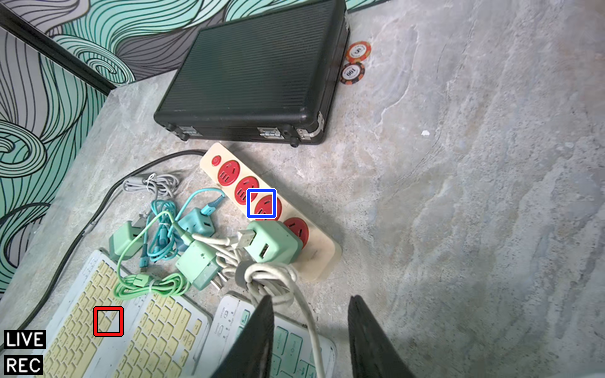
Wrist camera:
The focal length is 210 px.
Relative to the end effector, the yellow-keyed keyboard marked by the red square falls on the left.
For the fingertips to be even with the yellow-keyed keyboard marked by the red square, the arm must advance 13cm.
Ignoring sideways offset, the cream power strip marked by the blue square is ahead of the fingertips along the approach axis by 16cm.
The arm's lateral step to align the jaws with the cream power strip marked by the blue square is 6cm to the left.
